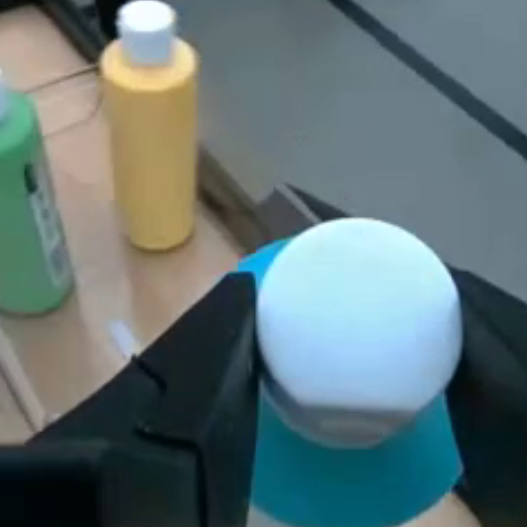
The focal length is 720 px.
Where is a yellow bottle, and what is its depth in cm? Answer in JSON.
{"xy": [147, 61], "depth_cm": 36.4}
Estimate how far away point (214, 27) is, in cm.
207.6
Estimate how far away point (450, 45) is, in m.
2.11
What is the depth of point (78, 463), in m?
0.04
